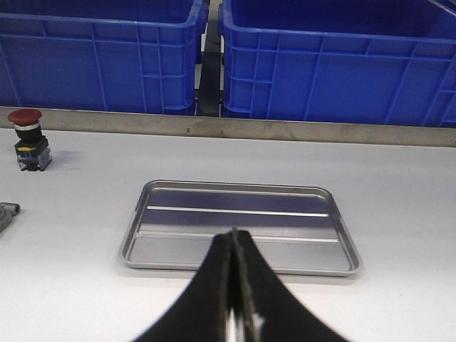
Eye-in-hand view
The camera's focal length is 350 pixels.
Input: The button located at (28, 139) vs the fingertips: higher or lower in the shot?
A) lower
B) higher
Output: B
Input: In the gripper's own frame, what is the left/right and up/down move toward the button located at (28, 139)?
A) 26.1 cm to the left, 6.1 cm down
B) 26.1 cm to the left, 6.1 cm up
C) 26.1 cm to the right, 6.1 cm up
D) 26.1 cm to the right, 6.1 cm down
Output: A
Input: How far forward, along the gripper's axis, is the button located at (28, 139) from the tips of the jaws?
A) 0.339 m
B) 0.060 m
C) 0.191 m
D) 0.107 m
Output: A
